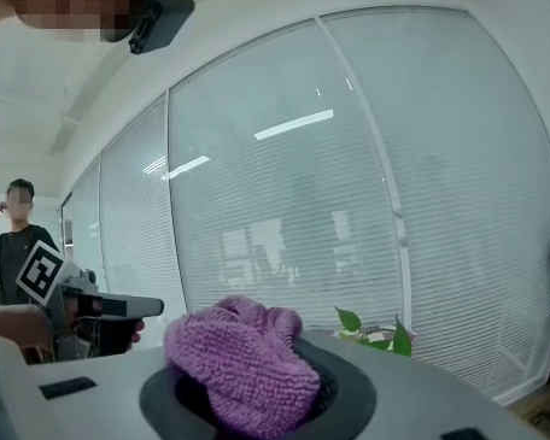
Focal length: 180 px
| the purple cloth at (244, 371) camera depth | 5 cm |
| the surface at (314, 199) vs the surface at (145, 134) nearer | the surface at (314, 199) |
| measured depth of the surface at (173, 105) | 108 cm |
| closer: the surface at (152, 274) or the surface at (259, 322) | the surface at (259, 322) |
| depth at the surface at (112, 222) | 122 cm |
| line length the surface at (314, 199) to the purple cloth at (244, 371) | 73 cm |
